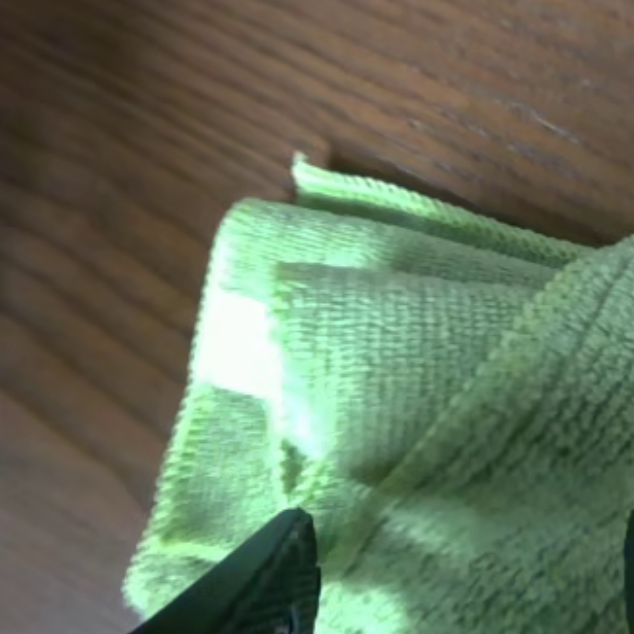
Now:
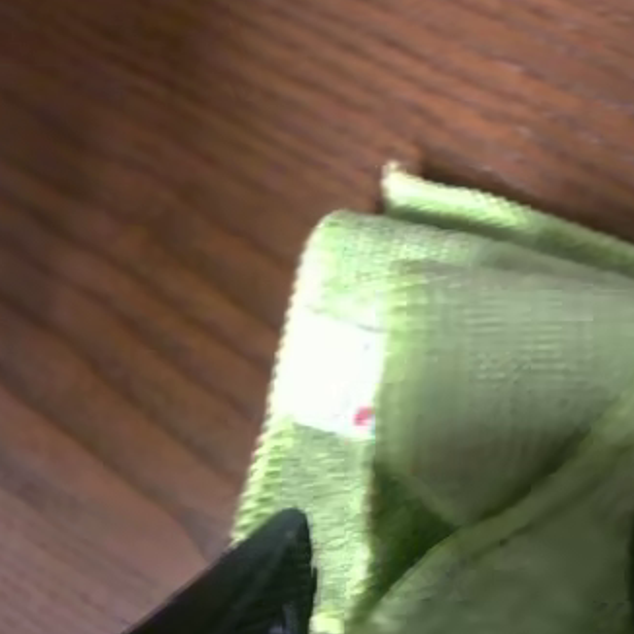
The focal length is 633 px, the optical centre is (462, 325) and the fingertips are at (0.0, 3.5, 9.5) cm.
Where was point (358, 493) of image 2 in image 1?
[270, 448]
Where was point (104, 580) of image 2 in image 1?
[53, 531]
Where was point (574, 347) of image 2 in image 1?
[430, 344]
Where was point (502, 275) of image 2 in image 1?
[366, 279]
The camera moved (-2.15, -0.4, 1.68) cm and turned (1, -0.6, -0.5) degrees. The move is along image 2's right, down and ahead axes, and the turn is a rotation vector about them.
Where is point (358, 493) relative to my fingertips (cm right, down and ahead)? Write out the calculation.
Match in image 1: (270, 448)
Lens distortion: small
Without the rotation = (270, 448) rotated by (-1, 0.6, 0.5) degrees = (275, 457)
Shift in x = 275 − 358 = -83 px
Pixels from centre = 275 − 462 = -187 px
Depth = (focal length × move right − pixels from centre × move ahead) / shift = (633 × (-2.15) − (-187) × 1.68) / (-83) = (-1360.95 − (-314.16)) / (-83) = -1046.79 / (-83) = 12.6 cm
Right of the camera = (x − centre x) × depth / focal length = (358 − 462) × 12.6 / 633 = -2.1 cm
Down from the camera = (y − centre y) × depth / focal length = (493 − 325) × 12.6 / 633 = 3.3 cm
Offset = (right, down, depth) − fingertips = (-2.1, 3.3, 12.6) − (0.0, 3.5, 9.5) = (-2.1, -0.2, 3.1) cm
Between the fingers? no
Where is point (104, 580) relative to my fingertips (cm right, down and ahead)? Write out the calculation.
Match in image 1: (53, 531)
Lens distortion: small
Without the rotation = (53, 531) rotated by (-1, 0.6, 0.5) degrees = (58, 538)
Shift in x = 58 − 104 = -46 px
Pixels from centre = 58 − 462 = -404 px
Depth = (focal length × move right − pixels from centre × move ahead) / shift = (633 × (-2.15) − (-404) × 1.68) / (-46) = (-1360.95 − (-678.72)) / (-46) = -682.23 / (-46) = 14.8 cm
Right of the camera = (x − centre x) × depth / focal length = (104 − 462) × 14.8 / 633 = -8.4 cm
Down from the camera = (y − centre y) × depth / focal length = (580 − 325) × 14.8 / 633 = 6.0 cm
Offset = (right, down, depth) − fingertips = (-8.4, 6.0, 14.8) − (0.0, 3.5, 9.5) = (-8.4, 2.5, 5.3) cm
Between the fingers? no
